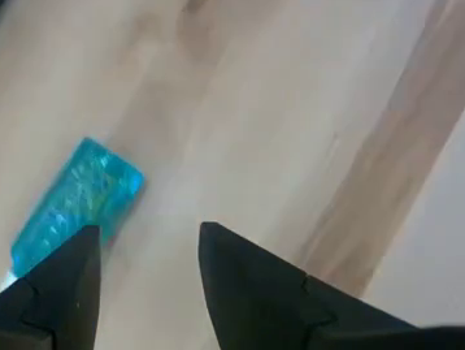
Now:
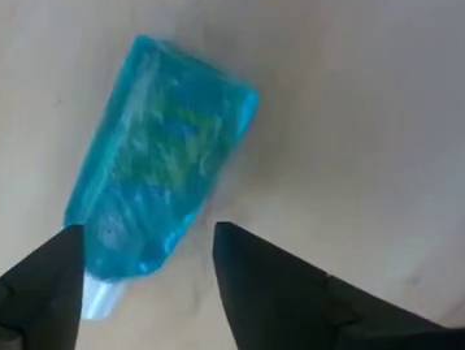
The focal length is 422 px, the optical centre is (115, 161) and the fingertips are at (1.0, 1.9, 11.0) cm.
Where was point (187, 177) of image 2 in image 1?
[97, 214]
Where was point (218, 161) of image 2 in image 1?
[116, 213]
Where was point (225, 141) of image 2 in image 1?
[122, 201]
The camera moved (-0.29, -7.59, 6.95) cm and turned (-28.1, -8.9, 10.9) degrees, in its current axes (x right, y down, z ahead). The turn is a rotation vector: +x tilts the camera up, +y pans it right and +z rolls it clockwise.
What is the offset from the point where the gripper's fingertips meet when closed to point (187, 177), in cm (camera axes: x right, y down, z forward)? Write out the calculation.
Same point in image 1: (97, 214)
Lens distortion: small
Without the rotation = (97, 214) rotated by (28.1, 8.9, -10.9) degrees = (155, -4)
Disparity in y = -4 - 177 = -181 px
Pixels from centre = -4 - 161 = -165 px
Depth = (focal length * move down - pixels from centre * move ahead) / disparity = (422 * (-7.59) - (-165) * 6.95) / (-181) = (-3202.98 - (-1146.75)) / (-181) = -2056.23 / (-181) = 11.4 cm
Right of the camera = (x - centre x) * depth / focal length = (187 - 115) * 11.4 / 422 = 1.9 cm
Down from the camera = (y - centre y) * depth / focal length = (177 - 161) * 11.4 / 422 = 0.4 cm
Offset = (right, down, depth) - fingertips = (1.9, 0.4, 11.4) - (1.0, 1.9, 11.0) = (0.9, -1.5, 0.4) cm
Would closing now pinch that exact spot? maybe
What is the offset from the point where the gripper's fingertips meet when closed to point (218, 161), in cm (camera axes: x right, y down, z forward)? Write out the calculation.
Same point in image 1: (116, 213)
Lens distortion: small
Without the rotation = (116, 213) rotated by (28.1, 8.9, -10.9) degrees = (175, -10)
Disparity in y = -10 - 161 = -171 px
Pixels from centre = -10 - 161 = -171 px
Depth = (focal length * move down - pixels from centre * move ahead) / disparity = (422 * (-7.59) - (-171) * 6.95) / (-171) = (-3202.98 - (-1188.45)) / (-171) = -2014.53 / (-171) = 11.8 cm
Right of the camera = (x - centre x) * depth / focal length = (218 - 115) * 11.8 / 422 = 2.9 cm
Down from the camera = (y - centre y) * depth / focal length = (161 - 161) * 11.8 / 422 = 0.0 cm
Offset = (right, down, depth) - fingertips = (2.9, 0.0, 11.8) - (1.0, 1.9, 11.0) = (1.9, -1.9, 0.8) cm
Would closing now pinch that exact spot? maybe
